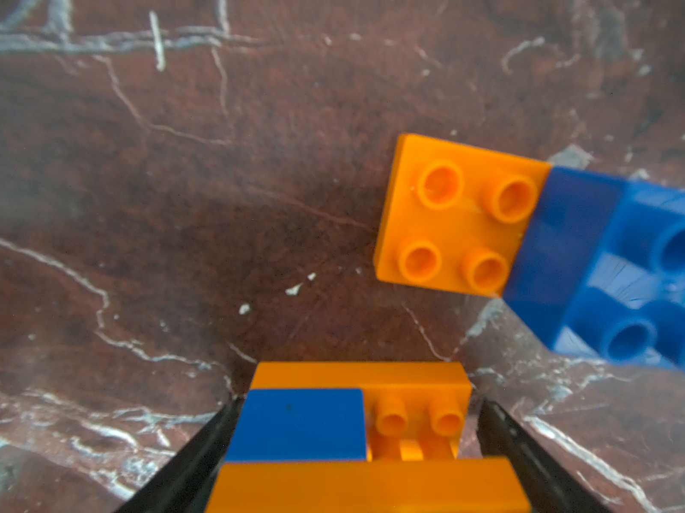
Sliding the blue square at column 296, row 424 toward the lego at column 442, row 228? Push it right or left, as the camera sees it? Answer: Right.
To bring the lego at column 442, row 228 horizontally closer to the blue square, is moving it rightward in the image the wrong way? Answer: Yes.
